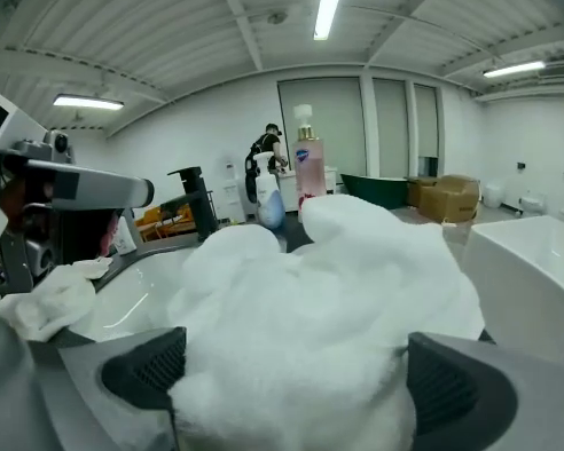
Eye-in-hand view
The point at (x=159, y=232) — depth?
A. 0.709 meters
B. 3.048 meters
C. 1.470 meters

B. 3.048 meters

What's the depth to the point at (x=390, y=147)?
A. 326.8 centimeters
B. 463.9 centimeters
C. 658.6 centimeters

A. 326.8 centimeters

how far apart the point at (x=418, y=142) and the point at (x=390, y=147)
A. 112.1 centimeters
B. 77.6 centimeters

B. 77.6 centimeters

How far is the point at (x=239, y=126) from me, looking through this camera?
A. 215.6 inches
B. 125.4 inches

B. 125.4 inches

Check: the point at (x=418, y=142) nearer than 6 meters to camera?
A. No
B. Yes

B. Yes

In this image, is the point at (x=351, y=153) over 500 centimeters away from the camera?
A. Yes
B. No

B. No

